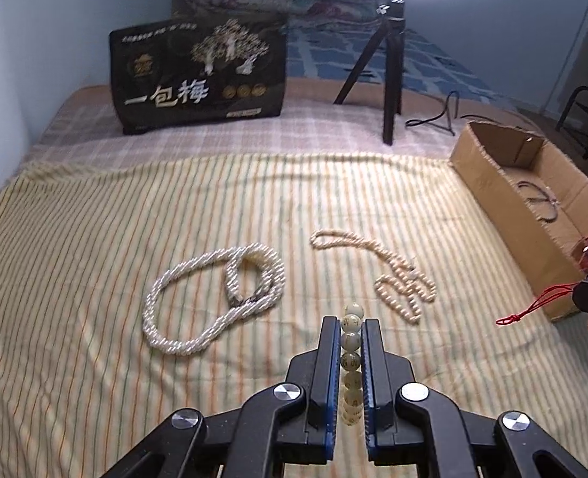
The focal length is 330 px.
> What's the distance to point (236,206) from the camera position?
30.5 centimetres
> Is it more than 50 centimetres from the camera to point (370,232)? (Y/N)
N
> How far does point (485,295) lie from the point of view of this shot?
24.9 centimetres
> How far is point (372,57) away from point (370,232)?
69.7 centimetres
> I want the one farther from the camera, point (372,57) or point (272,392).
point (372,57)
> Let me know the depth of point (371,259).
27.1 centimetres
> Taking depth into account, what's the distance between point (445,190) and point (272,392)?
33.4 centimetres
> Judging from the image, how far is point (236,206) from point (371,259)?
13.3 centimetres
